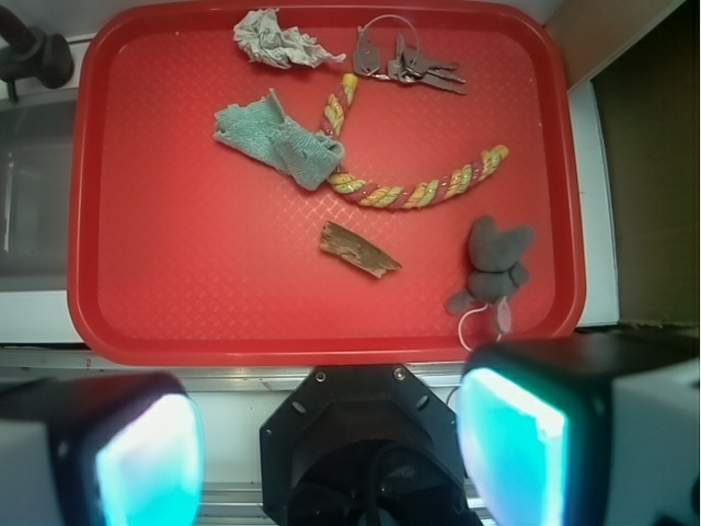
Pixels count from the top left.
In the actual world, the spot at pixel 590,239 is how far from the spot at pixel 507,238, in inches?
I'd say 4.0 inches.
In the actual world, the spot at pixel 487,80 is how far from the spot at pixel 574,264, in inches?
I'd say 6.7 inches.
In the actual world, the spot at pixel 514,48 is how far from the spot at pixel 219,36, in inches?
I'd say 10.1 inches.
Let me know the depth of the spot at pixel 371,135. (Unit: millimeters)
Looks like 294 millimeters.
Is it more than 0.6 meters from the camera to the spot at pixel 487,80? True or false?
false
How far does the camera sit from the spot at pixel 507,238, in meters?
Its depth is about 0.260 meters.
